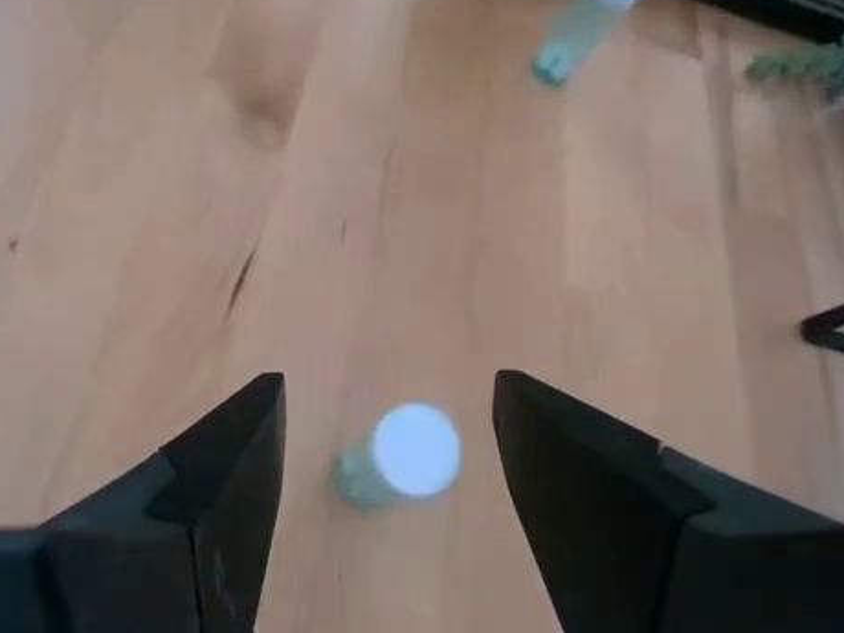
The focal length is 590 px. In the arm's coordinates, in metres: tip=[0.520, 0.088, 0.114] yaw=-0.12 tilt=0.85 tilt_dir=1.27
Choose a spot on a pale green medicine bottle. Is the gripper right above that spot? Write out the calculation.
Pale green medicine bottle: pixel (399, 454)
Spot straight below the gripper: (306, 498)
Gap right in the picture ≈ 0.019 m
Gap up in the picture ≈ 0.004 m
Picture right, in the arm's axes = (cos(yaw), sin(yaw)) = (cos(-0.12), sin(-0.12)) = (0.993, -0.120)
Picture up, in the arm's axes = (-sin(yaw), cos(yaw)) = (0.120, 0.993)
Move = gap right × picture right + gap up × picture up = 0.019 × (0.993, -0.120) + 0.004 × (0.120, 0.993) = (0.019, 0.002) m
Target = tip + move = (0.520, 0.088) + (0.019, 0.002) = (0.539, 0.090) m
Length of the move = √(0.019² + 0.002²) = 0.019 m
Lined up (within 0.02 m)? 0.019 < 0.02, so yes
